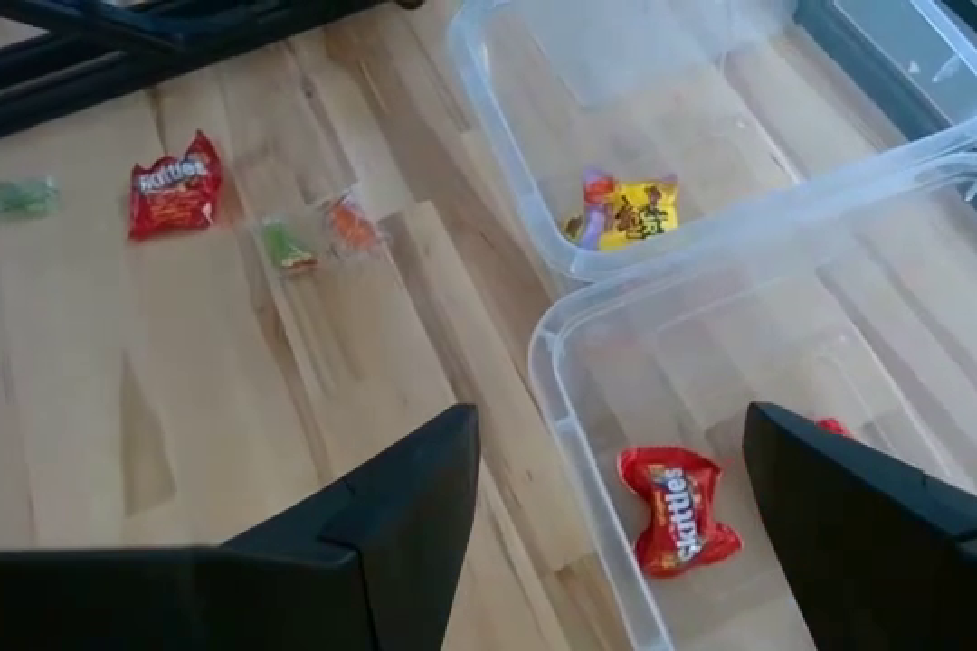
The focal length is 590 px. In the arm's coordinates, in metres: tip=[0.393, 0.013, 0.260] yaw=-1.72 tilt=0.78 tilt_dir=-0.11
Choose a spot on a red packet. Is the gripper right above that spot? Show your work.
Red packet: pixel (677, 509)
Where the gripper would land: (603, 511)
Error right in the image ≈ 0.046 m
Error up in the image ≈ 0.016 m
Image right, in the arm's axes = (cos(yaw), sin(yaw)) = (cos(-1.72), sin(-1.72)) = (-0.149, -0.989)
Image up, in the arm's axes = (-sin(yaw), cos(yaw)) = (0.989, -0.149)
Move = error right × image right + error up × image up = 0.046 × (-0.149, -0.989) + 0.016 × (0.989, -0.149) = (0.009, -0.048) m
Target = tip + move = (0.393, 0.013) + (0.009, -0.048) = (0.402, -0.035) m
Distance to move = √(0.009² + (-0.048)²) = 0.049 m
Lined up (within 0.02 m)? 0.049 ≥ 0.02, so no
